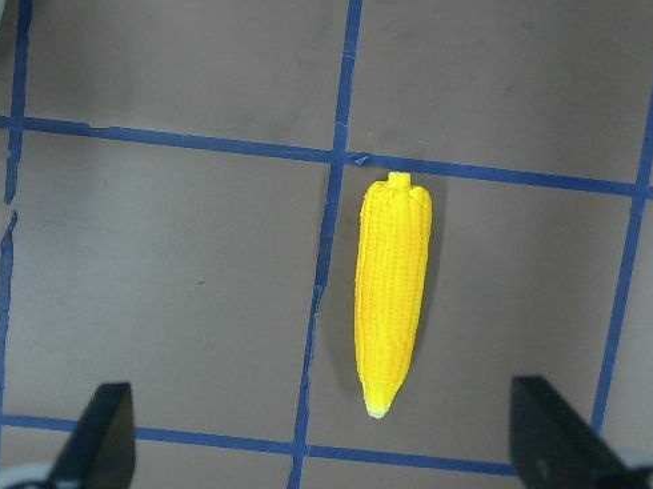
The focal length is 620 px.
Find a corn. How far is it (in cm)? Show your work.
Pixel: (397, 208)
Endpoints: (378, 418), (400, 173)
Size in the image = sqrt((400 - 378)**2 + (418 - 173)**2) = 246 px
Actual size ~ 18.6 cm
Distance = focal length * actual size / size in the image = 620 * 18.6 / 246 = 46.9 cm
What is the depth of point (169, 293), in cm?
47.9
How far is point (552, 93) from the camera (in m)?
0.46
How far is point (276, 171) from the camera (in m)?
0.47
